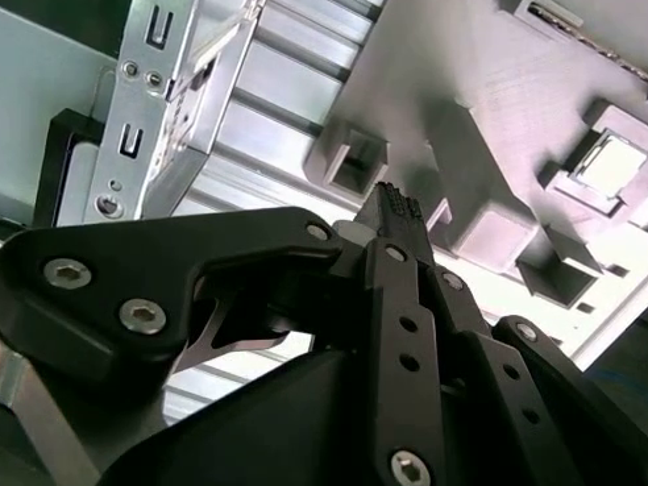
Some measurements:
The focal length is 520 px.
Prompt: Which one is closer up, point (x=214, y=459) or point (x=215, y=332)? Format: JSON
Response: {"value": "point (x=214, y=459)"}

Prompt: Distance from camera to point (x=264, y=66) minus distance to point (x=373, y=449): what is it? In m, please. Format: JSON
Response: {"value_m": 0.260}

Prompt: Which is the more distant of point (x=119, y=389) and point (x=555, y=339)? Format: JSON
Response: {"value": "point (x=555, y=339)"}

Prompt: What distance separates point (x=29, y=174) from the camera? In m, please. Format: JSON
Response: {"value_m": 0.193}

